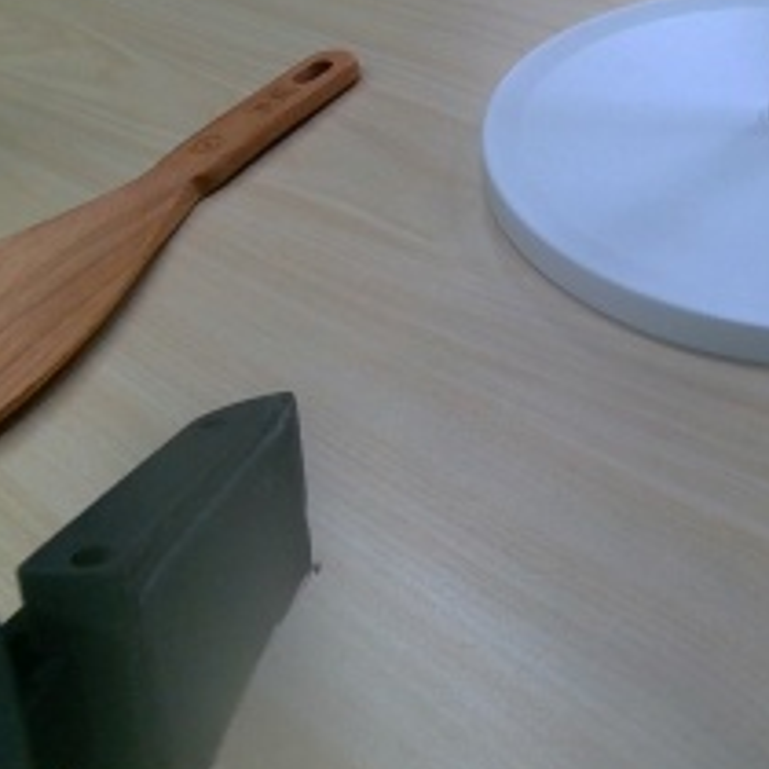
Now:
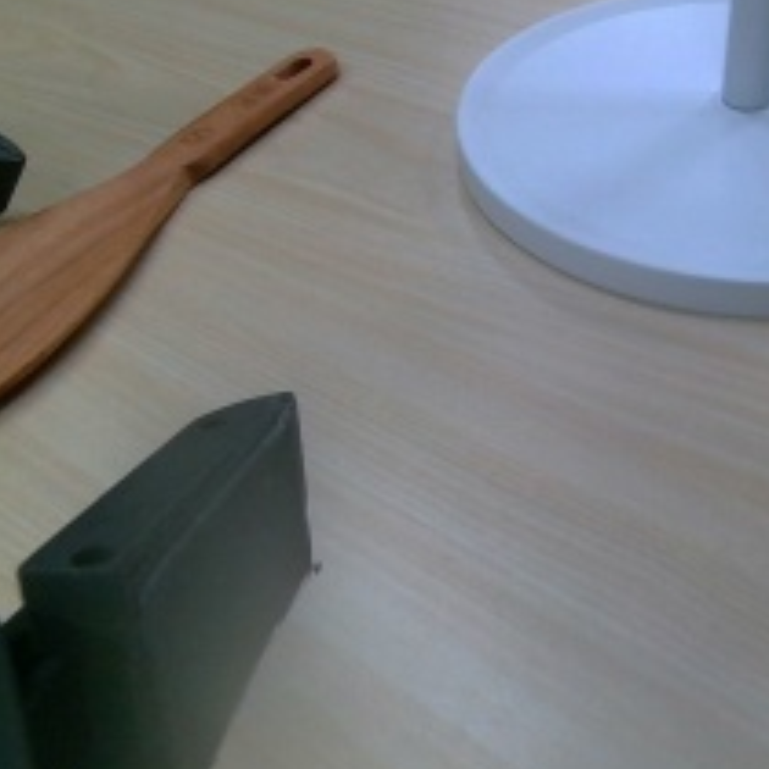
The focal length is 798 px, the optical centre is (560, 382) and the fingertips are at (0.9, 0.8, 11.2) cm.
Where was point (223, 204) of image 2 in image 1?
[231, 220]
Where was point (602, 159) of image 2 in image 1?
[638, 182]
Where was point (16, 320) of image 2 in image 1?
[6, 348]
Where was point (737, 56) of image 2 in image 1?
out of view
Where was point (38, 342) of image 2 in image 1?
[28, 373]
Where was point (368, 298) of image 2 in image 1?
[380, 331]
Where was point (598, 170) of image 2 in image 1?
[634, 194]
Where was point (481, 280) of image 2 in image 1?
[503, 314]
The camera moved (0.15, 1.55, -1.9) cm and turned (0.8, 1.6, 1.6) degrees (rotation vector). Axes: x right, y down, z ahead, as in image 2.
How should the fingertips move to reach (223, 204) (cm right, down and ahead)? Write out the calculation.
In image 1: (231, 220)
Lens distortion: small
Corrected for the turn = (231, 220) rotated by (-0.8, -1.6, -1.6) degrees = (201, 239)
Parallax in y = 239 - 204 = 35 px
Pixels from centre = 239 - 382 = -143 px
Depth = (focal length * move down - pixels from centre * move ahead) / parallax = (798 * 1.55 - (-143) * (-1.9)) / 35 = (1236.9 - 271.7) / 35 = 965.2 / 35 = 27.6 cm
Right of the camera = (x - centre x) * depth / focal length = (223 - 560) * 27.6 / 798 = -11.7 cm
Down from the camera = (y - centre y) * depth / focal length = (204 - 382) * 27.6 / 798 = -6.2 cm
From the fingertips = (right, down, depth) - fingertips = (-11.7, -6.2, 27.6) - (0.9, 0.8, 11.2) = (-12.6, -7.0, 16.4) cm
Between the fingers? no
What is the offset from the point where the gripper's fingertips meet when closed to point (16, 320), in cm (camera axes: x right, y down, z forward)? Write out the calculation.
In image 1: (6, 348)
Lens distortion: small
Corrected for the turn = (6, 348) rotated by (-0.8, -1.6, -1.6) degrees = (-28, 375)
Parallax in y = 375 - 320 = 55 px
Pixels from centre = 375 - 382 = -7 px
Depth = (focal length * move down - pixels from centre * move ahead) / parallax = (798 * 1.55 - (-7) * (-1.9)) / 55 = (1236.9 - 13.3) / 55 = 1223.6 / 55 = 22.2 cm
Right of the camera = (x - centre x) * depth / focal length = (16 - 560) * 22.2 / 798 = -15.1 cm
Down from the camera = (y - centre y) * depth / focal length = (320 - 382) * 22.2 / 798 = -1.7 cm
From the fingertips = (right, down, depth) - fingertips = (-15.1, -1.7, 22.2) - (0.9, 0.8, 11.2) = (-16.0, -2.5, 11.0) cm
Between the fingers? no
